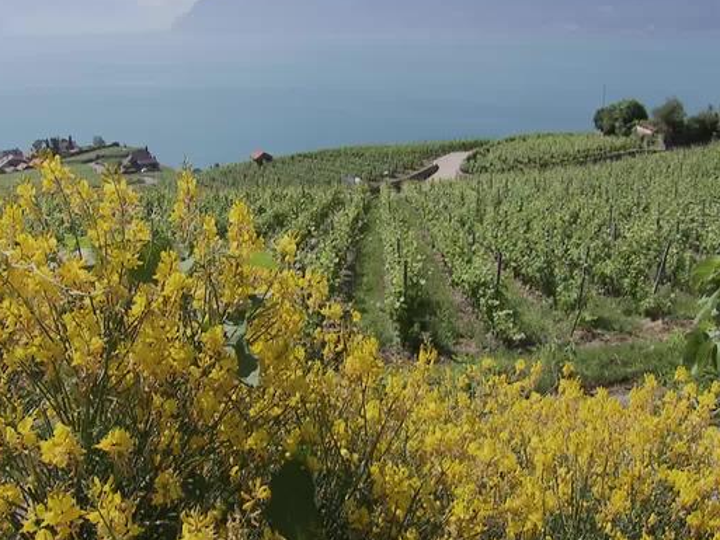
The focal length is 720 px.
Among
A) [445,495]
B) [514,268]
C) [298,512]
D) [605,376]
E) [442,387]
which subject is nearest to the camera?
[298,512]

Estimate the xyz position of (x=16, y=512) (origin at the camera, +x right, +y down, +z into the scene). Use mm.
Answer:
(-1008, 717, 2334)

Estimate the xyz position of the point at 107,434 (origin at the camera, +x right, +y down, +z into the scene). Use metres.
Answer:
(-0.71, 0.47, 2.20)

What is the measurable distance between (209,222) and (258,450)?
778 millimetres

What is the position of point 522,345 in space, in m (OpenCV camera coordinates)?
(2.87, 1.33, 12.40)

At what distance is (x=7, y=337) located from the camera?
2.42 meters

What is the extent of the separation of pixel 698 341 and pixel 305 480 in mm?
1265

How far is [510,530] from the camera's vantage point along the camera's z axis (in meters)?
2.72

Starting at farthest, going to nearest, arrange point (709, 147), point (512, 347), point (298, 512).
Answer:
point (709, 147) > point (512, 347) > point (298, 512)

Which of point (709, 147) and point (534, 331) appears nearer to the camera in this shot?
point (534, 331)

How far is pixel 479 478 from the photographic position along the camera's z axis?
3065mm

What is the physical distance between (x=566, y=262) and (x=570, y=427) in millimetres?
12254

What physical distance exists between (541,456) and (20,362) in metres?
1.97

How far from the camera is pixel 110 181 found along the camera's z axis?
2.64m

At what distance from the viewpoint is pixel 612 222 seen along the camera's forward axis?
703 inches

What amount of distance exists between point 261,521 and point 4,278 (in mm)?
1100

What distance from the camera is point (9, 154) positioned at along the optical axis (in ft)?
252

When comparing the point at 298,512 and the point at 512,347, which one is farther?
the point at 512,347

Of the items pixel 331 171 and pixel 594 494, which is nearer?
pixel 594 494

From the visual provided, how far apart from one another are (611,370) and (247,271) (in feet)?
28.9

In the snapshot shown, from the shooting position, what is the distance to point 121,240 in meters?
2.57

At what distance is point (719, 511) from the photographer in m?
2.95

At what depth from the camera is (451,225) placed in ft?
66.1
